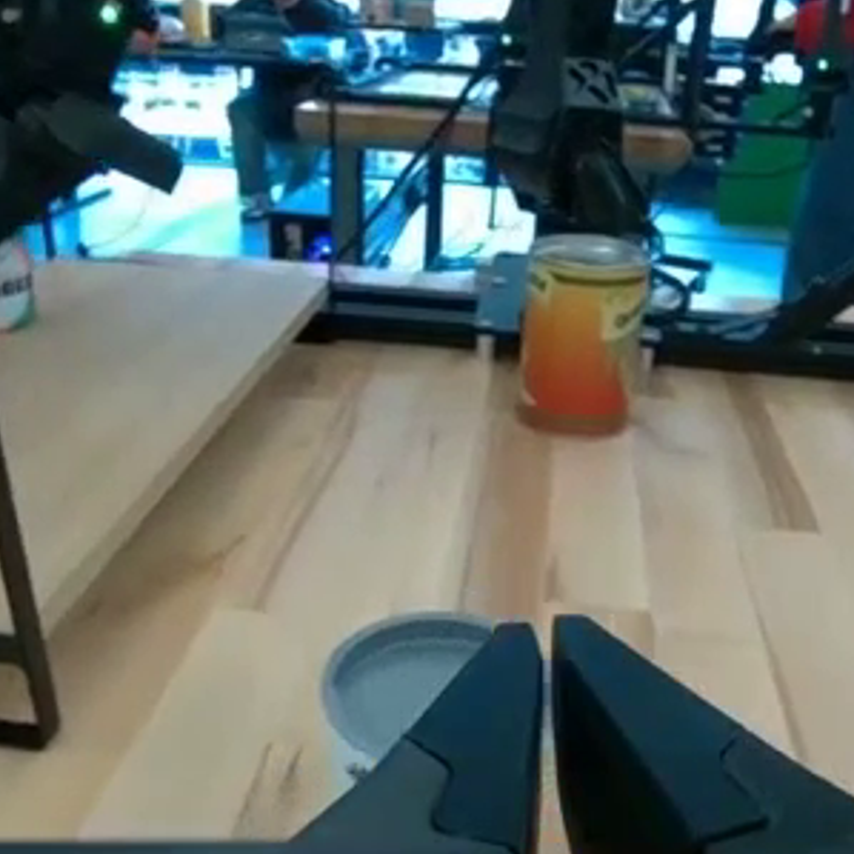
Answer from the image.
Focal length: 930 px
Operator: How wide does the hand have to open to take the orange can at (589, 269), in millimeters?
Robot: roughly 62 mm
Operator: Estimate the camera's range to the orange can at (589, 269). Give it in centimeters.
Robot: roughly 48.4 cm
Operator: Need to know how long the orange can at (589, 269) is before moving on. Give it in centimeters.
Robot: roughly 10.6 cm
